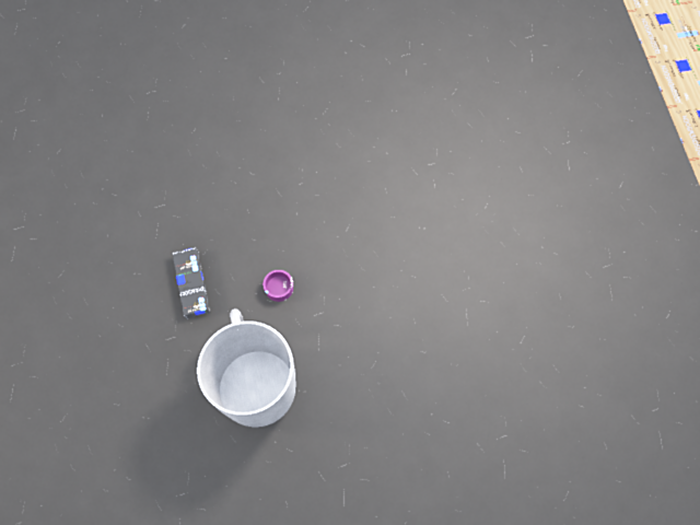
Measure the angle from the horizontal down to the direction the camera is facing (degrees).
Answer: ~67°
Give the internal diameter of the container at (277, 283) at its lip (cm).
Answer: ~3.0 centimeters
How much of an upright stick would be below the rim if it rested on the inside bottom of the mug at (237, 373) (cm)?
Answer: ~9.2 centimeters
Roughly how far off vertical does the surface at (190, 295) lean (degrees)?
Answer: ~90°
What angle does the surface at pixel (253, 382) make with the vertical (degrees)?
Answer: ~90°
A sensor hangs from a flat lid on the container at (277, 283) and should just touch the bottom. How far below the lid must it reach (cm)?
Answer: ~1.3 centimeters
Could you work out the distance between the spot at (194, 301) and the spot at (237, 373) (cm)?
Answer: ~10.1 centimeters
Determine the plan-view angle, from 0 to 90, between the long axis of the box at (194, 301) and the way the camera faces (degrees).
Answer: ~14°
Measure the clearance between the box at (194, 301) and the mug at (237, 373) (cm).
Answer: ~4.8 centimeters
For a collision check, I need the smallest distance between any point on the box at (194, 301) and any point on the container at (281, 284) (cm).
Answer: ~6.8 centimeters
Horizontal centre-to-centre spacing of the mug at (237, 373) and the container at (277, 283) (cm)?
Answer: ~12.3 centimeters
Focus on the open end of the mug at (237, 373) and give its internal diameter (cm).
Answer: ~9.2 centimeters
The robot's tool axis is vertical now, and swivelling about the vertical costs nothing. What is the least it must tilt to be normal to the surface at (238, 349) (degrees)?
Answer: ~86°
